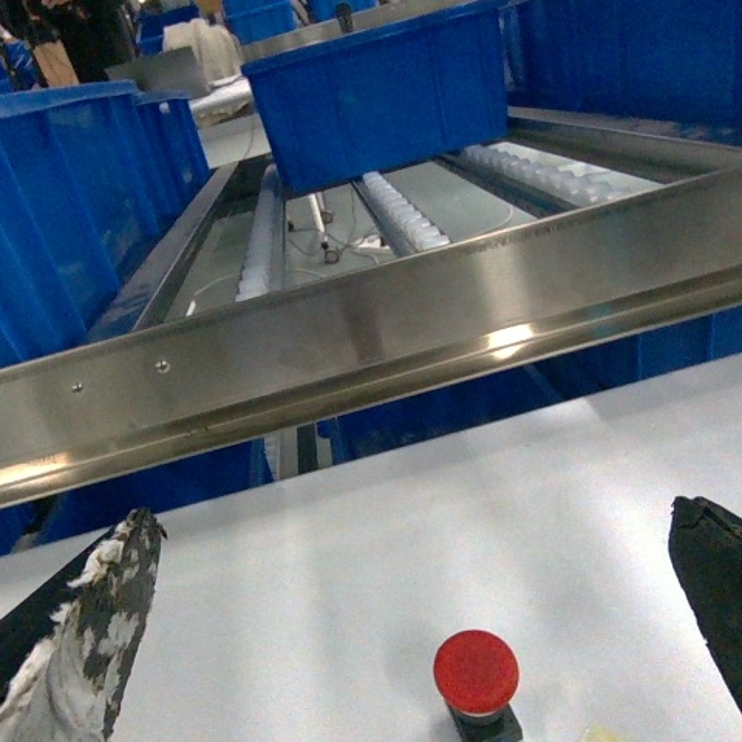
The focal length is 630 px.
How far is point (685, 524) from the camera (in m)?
0.096
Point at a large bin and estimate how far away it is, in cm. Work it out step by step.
Location: (407, 91)
Endpoints: (265, 131), (502, 62)
Size in pixels = sqrt((502 - 265)^2 + (131 - 62)^2) = 247 px
Physical size ≈ 32.3 cm
Distance from the camera = focal length * physical size / size in pixels = 630 * 32.3 / 247 = 82.4 cm
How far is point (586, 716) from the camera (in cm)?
32.2
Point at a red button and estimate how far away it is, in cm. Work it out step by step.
Location: (476, 668)
Endpoints: (457, 634), (495, 710)
Size in pixels = sqrt((495 - 457)^2 + (710 - 634)^2) = 85 px
Physical size ≈ 3.6 cm
Distance from the camera = focal length * physical size / size in pixels = 630 * 3.6 / 85 = 26.7 cm
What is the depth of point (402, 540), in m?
0.442
